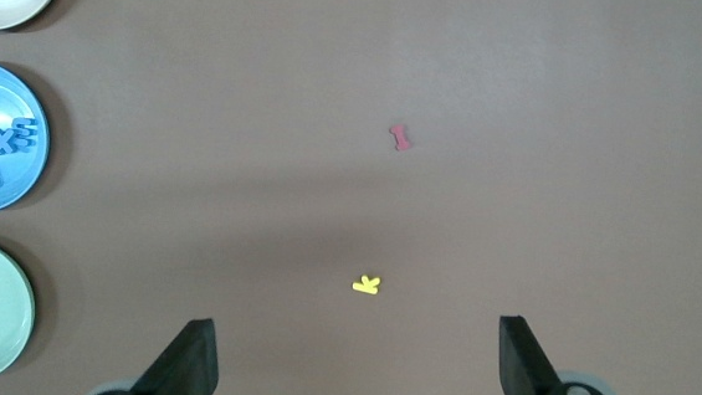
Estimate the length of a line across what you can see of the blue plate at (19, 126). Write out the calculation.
True span: about 15.6 cm
Opposite edges: (19, 78), (19, 198)
Span in the image = 198 - 78 = 120 px
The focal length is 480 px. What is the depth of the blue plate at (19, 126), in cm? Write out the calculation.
Distance from the camera = focal length * true span / span in the image = 480 * 15.6 / 120 = 62.4 cm
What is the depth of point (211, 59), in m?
0.62
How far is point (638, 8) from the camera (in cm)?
60.3
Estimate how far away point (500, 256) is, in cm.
63.0
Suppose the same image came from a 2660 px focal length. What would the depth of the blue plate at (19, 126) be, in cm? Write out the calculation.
Distance from the camera = focal length * true span / span in the image = 2660 * 15.6 / 120 = 345.8 cm
